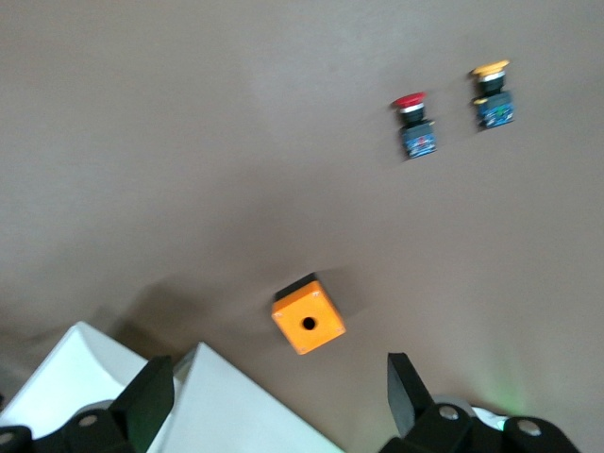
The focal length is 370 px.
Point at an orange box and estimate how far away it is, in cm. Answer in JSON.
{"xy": [305, 313], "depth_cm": 50.0}
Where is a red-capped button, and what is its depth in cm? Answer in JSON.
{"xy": [416, 98], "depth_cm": 45.2}
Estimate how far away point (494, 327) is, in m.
0.59
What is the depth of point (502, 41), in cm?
46.5
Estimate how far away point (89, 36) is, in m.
0.44
